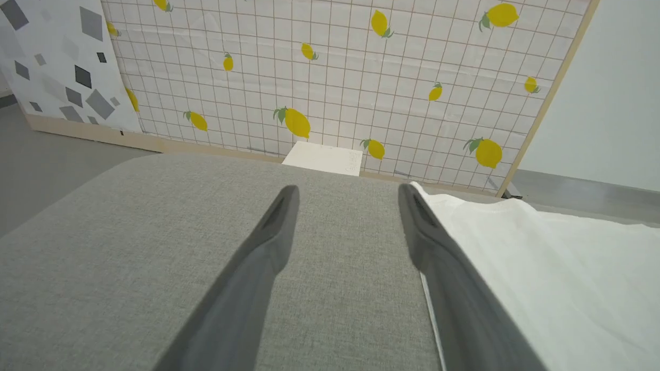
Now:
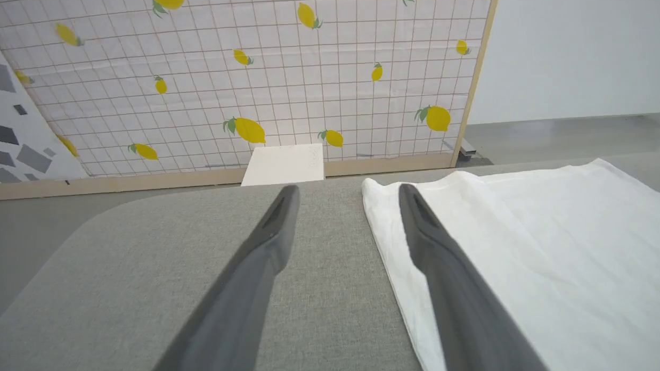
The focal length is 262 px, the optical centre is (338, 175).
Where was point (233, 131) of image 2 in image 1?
[281, 120]
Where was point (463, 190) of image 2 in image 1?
[519, 219]
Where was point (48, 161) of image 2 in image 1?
[111, 109]
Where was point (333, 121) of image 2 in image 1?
[379, 132]
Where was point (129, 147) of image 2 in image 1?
[185, 113]
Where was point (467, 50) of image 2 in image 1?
[536, 88]
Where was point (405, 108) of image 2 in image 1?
[455, 135]
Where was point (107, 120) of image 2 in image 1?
[173, 84]
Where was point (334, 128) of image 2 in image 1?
[379, 139]
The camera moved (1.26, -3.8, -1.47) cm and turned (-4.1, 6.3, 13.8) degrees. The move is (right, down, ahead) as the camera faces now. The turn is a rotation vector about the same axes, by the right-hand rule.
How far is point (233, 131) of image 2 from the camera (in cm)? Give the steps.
Same point in image 1: (281, 120)
Lens distortion: small
Corrected for the turn = (281, 120) rotated by (4.1, -6.3, -13.8) degrees = (234, 118)
Shift in y = 118 - 131 = -13 px
Pixels from centre = 118 - 175 = -57 px
Depth = (focal length * move down - pixels from centre * move ahead) / shift = (262 * (-3.8) - (-57) * (-1.47)) / (-13) = (-995.6 - 83.79) / (-13) = -1079.39 / (-13) = 83.0 cm
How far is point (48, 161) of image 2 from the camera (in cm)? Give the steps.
Same point in image 1: (111, 109)
Lens distortion: too large to triangulate
Estimated depth ≈ 81.9 cm
